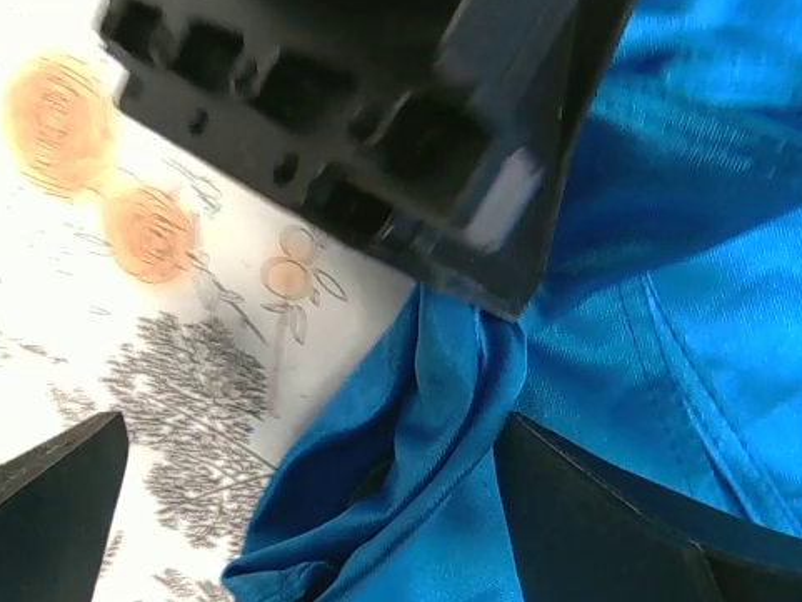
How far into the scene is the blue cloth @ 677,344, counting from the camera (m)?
0.149m

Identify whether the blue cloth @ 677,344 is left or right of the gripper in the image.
Right

